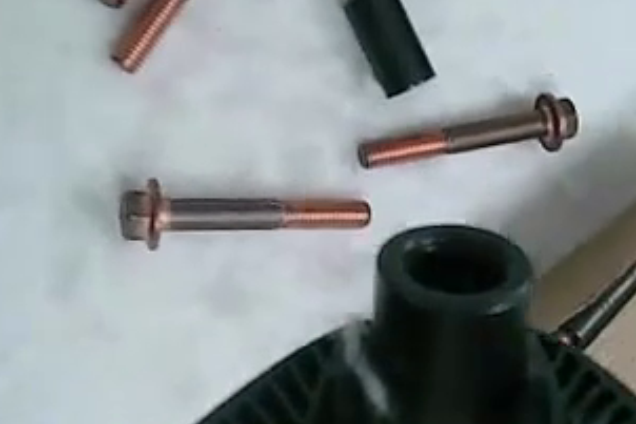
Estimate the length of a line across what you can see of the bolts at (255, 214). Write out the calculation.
Real span ≈ 7.3 cm
Endpoints: (121, 214), (369, 214)
Apparent span = 369 − 121 = 248 px
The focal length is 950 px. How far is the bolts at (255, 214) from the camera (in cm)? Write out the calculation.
Depth = focal length × real span / apparent span = 950 × 7.3 / 248 = 28.0 cm
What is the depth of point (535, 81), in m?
0.33
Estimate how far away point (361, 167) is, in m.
0.31
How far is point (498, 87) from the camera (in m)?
0.33
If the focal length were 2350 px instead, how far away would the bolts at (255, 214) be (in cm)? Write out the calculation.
Depth = focal length × real span / apparent span = 2350 × 7.3 / 248 = 69.2 cm
